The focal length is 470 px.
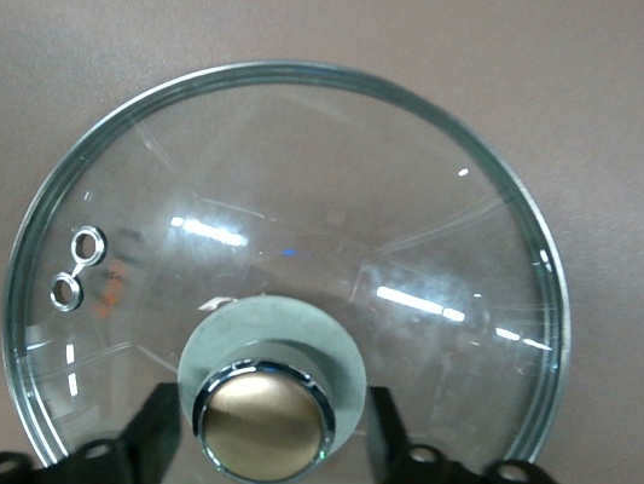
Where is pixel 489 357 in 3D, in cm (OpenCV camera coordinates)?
(7.4, 5.1, 20.8)

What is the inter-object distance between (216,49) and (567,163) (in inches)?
5.88

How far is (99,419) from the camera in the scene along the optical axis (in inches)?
8.26

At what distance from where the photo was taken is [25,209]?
0.634 feet

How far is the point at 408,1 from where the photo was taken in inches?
7.21

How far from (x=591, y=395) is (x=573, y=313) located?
1.56 inches

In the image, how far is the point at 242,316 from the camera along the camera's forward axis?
0.16 m

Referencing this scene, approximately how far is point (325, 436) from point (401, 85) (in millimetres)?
133

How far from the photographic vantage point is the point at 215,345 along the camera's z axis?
0.16 metres

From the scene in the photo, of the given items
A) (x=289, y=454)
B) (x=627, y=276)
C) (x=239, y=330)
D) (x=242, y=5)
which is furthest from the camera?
(x=627, y=276)

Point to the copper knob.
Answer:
(264,422)

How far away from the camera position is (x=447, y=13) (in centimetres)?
18.4

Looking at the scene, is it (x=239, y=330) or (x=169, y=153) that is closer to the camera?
(x=239, y=330)

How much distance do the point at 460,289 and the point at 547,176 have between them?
2.30 inches

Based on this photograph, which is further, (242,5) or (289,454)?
(242,5)

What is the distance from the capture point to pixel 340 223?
0.20 m

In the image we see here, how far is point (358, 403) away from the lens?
0.541 ft

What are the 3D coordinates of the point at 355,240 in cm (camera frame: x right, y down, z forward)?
(1.4, -0.1, 19.8)
